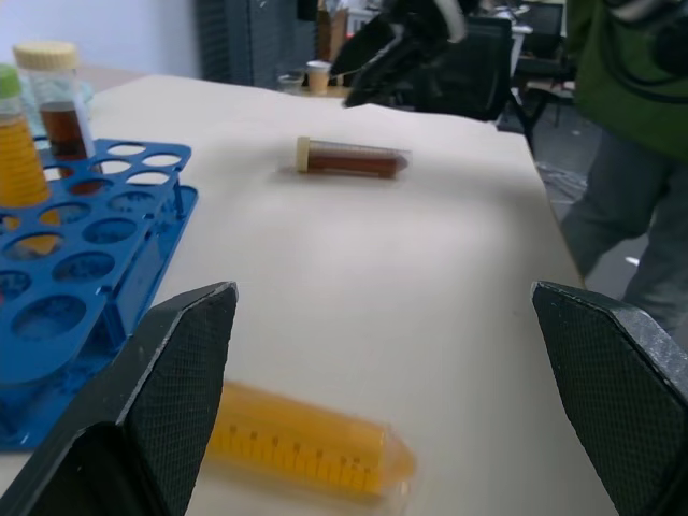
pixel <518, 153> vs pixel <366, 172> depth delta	4.4 inches
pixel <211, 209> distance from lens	13.8 inches
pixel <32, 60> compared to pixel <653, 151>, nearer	Pixel <32, 60>
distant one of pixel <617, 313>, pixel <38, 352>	Pixel <38, 352>
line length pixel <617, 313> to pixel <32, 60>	13.2 inches
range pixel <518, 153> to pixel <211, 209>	15.8 inches
